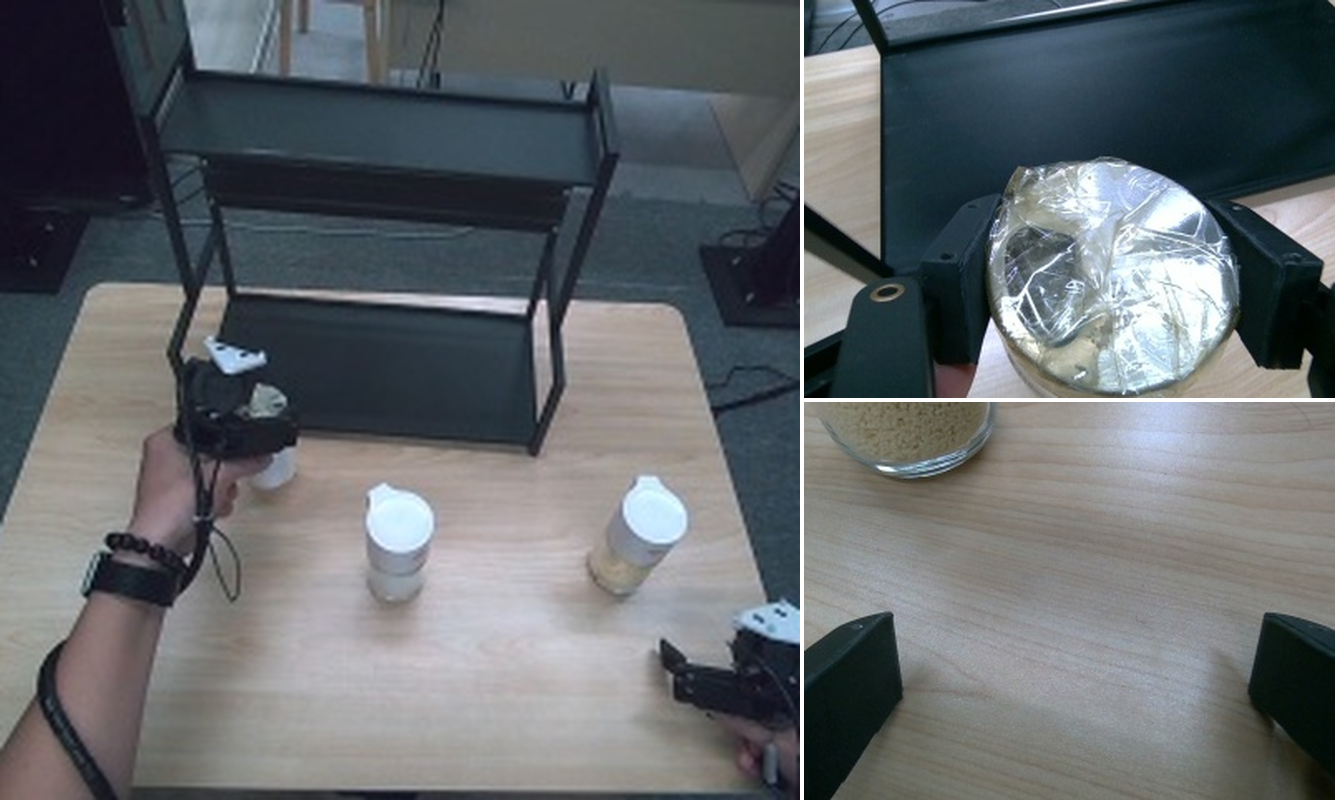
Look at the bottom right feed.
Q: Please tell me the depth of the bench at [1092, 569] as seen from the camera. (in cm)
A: 11.4 cm
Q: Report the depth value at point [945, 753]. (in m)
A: 0.087 m
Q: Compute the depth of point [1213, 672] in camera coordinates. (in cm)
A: 10.1 cm
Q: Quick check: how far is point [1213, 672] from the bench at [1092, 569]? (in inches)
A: 1.8 in
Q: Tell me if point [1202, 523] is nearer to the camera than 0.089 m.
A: No
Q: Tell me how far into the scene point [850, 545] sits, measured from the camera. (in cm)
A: 11.3 cm
